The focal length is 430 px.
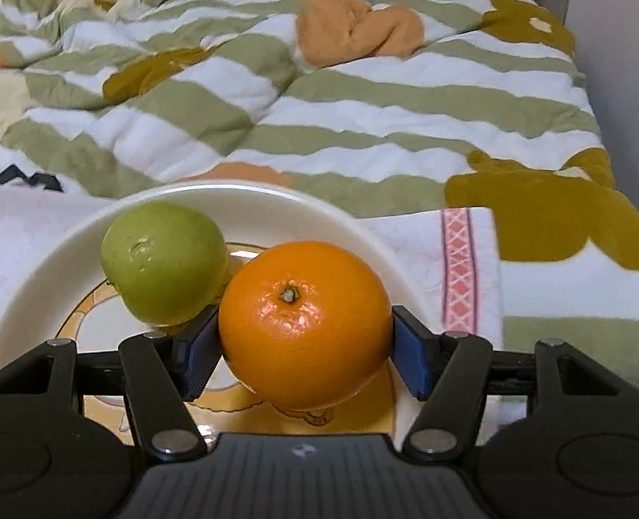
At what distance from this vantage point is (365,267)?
129mm

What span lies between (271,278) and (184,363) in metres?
0.035

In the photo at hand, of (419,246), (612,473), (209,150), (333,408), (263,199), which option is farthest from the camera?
(209,150)

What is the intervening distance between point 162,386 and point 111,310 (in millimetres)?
142

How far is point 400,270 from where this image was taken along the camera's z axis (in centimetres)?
17.9

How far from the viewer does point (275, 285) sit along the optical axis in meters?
0.120

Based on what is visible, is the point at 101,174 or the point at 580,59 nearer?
the point at 101,174

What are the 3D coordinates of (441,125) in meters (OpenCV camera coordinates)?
(0.160, -0.171, 0.541)

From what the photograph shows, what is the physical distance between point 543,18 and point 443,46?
31.5cm

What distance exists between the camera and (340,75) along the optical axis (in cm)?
62.7

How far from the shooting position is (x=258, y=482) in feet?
0.173

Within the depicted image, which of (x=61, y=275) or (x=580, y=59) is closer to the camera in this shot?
(x=61, y=275)

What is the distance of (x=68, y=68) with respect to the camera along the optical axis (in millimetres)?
638

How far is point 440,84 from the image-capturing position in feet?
1.952

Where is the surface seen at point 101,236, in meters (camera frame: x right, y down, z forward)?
(-0.107, -0.009, 0.198)

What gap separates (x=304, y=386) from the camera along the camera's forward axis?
0.115m

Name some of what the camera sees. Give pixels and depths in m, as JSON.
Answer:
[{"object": "green apple", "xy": [164, 261], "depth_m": 0.166}, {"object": "cream plate", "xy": [19, 313], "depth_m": 0.172}]

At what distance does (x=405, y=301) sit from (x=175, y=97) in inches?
18.19
